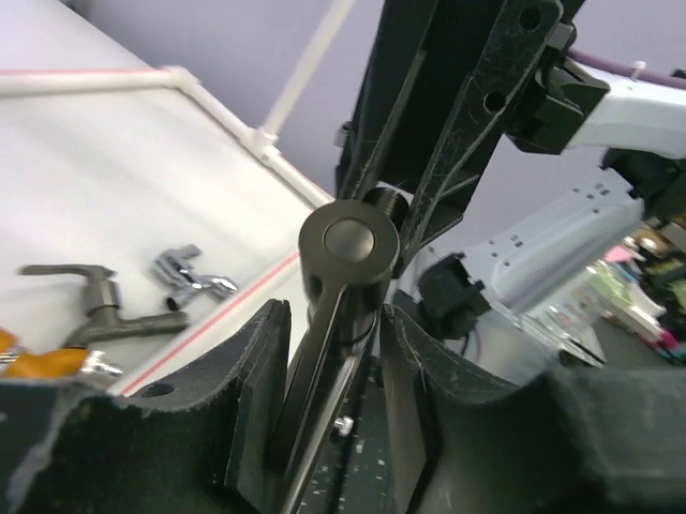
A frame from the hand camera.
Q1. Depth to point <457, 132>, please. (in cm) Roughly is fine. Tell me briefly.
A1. From the viewpoint of this photo, point <457, 132> is 17 cm away.

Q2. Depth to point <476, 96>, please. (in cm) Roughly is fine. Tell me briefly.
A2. From the viewpoint of this photo, point <476, 96> is 17 cm away.

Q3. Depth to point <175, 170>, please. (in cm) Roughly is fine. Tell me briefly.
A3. From the viewpoint of this photo, point <175, 170> is 58 cm away.

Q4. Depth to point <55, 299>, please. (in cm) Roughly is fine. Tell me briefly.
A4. From the viewpoint of this photo, point <55, 299> is 36 cm away.

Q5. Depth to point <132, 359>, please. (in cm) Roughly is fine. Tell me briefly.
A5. From the viewpoint of this photo, point <132, 359> is 37 cm away.

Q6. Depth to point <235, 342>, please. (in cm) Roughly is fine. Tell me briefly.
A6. From the viewpoint of this photo, point <235, 342> is 10 cm away.

